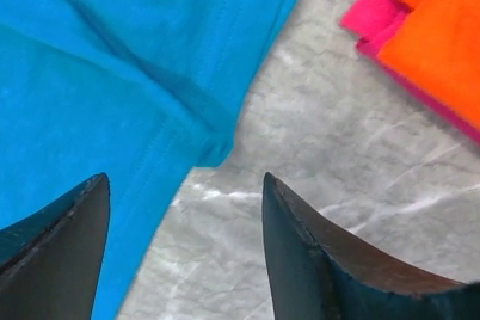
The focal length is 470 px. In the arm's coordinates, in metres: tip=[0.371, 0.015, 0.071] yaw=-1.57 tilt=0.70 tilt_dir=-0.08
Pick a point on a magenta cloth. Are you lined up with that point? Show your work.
Magenta cloth: pixel (375, 17)
Spot straight below the gripper: (181, 147)
Gap right in the image ≈ 0.078 m
Gap up in the image ≈ 0.055 m
Image right, in the arm's axes = (cos(yaw), sin(yaw)) = (cos(-1.57), sin(-1.57)) = (0.001, -1.000)
Image up, in the arm's axes = (-sin(yaw), cos(yaw)) = (1.000, 0.001)
Move = gap right × image right + gap up × image up = 0.078 × (0.001, -1.000) + 0.055 × (1.000, 0.001) = (0.055, -0.078) m
New position = tip + move = (0.371, 0.015) + (0.055, -0.078) = (0.426, -0.063) m
Length of the move = √(0.055² + (-0.078)²) = 0.095 m
Lined up (within 0.02 m)? 0.095 ≥ 0.02, so no
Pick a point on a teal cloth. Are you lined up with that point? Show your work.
Teal cloth: pixel (32, 26)
Spot straight below the gripper: (181, 147)
Gap right in the image ≈ -0.056 m
Gap up in the image ≈ 0.051 m
Image right, in the arm's axes = (cos(yaw), sin(yaw)) = (cos(-1.57), sin(-1.57)) = (0.001, -1.000)
Image up, in the arm's axes = (-sin(yaw), cos(yaw)) = (1.000, 0.001)
Move = gap right × image right + gap up × image up = -0.056 × (0.001, -1.000) + 0.051 × (1.000, 0.001) = (0.051, 0.056) m
New position = tip + move = (0.371, 0.015) + (0.051, 0.056) = (0.422, 0.071) m
Length of the move = √(0.051² + 0.056²) = 0.076 m
Lined up (within 0.02 m)? 0.076 ≥ 0.02, so no
